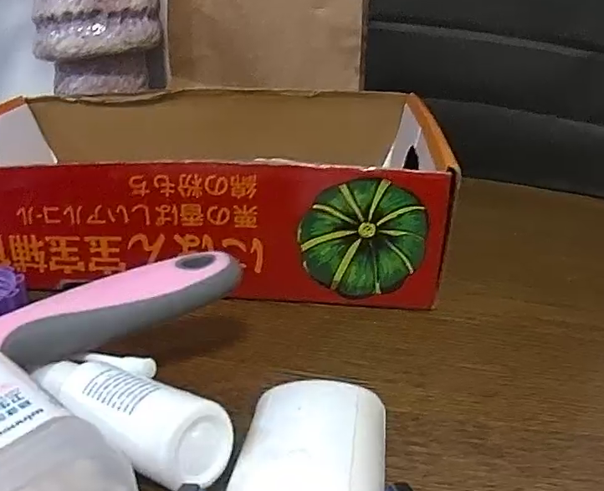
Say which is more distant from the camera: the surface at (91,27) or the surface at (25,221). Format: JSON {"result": "surface at (91,27)"}
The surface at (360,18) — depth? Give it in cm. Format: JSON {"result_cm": 54.8}
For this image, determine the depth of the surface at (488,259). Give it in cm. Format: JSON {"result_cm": 36.0}
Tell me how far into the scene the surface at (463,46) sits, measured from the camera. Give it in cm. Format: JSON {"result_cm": 49.3}
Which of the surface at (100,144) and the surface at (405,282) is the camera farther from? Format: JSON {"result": "surface at (100,144)"}
